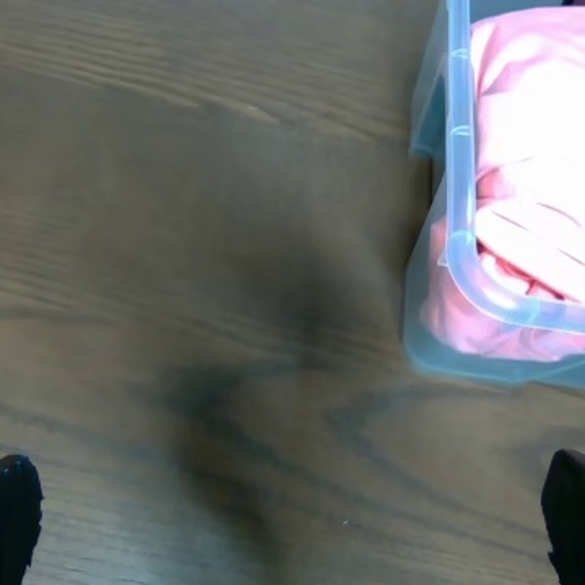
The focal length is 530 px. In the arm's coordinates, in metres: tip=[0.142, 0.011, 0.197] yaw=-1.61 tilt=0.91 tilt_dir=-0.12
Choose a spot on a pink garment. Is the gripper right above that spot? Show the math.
Pink garment: at (563, 179)
Going straight down, the gripper lands at: (238, 523)
Error right in the image ≈ 0.141 m
Error up in the image ≈ 0.145 m
Image right, in the arm's axes = (cos(yaw), sin(yaw)) = (cos(-1.61), sin(-1.61)) = (-0.039, -0.999)
Image up, in the arm's axes = (-sin(yaw), cos(yaw)) = (0.999, -0.039)
Move = error right × image right + error up × image up = 0.141 × (-0.039, -0.999) + 0.145 × (0.999, -0.039) = (0.139, -0.147) m
New position = tip + move = (0.142, 0.011) + (0.139, -0.147) = (0.281, -0.136) m
Distance to move = √(0.139² + (-0.147)²) = 0.202 m
Lined up (within 0.02 m)? 0.202 ≥ 0.02, so no
